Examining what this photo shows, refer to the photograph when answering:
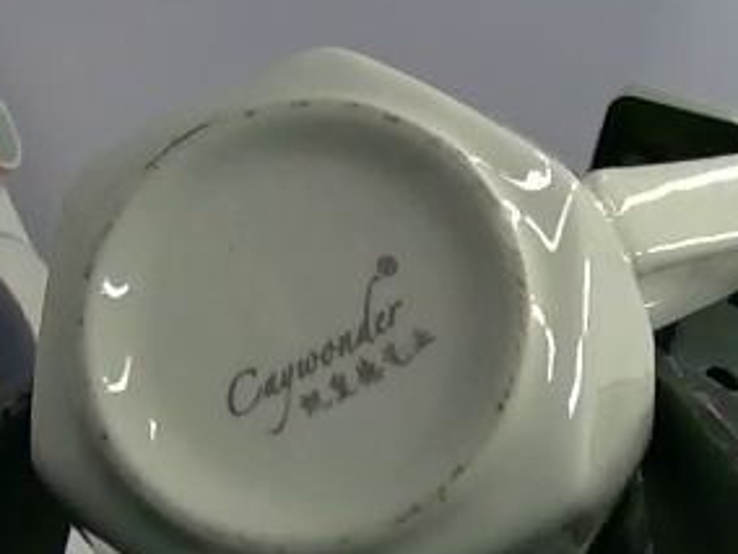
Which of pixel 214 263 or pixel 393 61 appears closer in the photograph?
pixel 214 263

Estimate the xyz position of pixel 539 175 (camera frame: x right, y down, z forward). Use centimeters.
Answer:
(2.0, -1.2, 11.6)

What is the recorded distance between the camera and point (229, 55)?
3.010 feet

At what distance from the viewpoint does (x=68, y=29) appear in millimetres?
940

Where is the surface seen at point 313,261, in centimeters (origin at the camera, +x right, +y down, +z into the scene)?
(-0.6, -0.2, 11.2)

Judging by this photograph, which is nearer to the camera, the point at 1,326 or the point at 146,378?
the point at 146,378

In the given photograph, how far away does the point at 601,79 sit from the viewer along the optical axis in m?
0.870

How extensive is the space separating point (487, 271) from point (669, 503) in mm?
36

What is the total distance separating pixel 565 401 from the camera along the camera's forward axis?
10.8 centimetres

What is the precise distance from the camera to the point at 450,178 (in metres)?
0.110

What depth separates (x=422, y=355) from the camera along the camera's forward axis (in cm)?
10.8

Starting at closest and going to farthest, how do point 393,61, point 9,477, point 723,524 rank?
1. point 723,524
2. point 9,477
3. point 393,61

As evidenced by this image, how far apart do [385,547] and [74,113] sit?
0.891 meters

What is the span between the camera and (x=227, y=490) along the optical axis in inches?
4.16

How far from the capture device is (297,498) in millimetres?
105

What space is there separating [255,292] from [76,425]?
2.4cm

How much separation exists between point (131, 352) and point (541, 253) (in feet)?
0.150

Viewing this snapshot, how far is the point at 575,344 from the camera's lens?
0.110 meters

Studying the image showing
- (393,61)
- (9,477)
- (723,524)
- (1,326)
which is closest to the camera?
(723,524)

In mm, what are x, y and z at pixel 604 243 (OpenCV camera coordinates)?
(28, -4, 118)

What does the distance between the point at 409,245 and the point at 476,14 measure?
0.814 metres

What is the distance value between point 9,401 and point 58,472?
22 millimetres
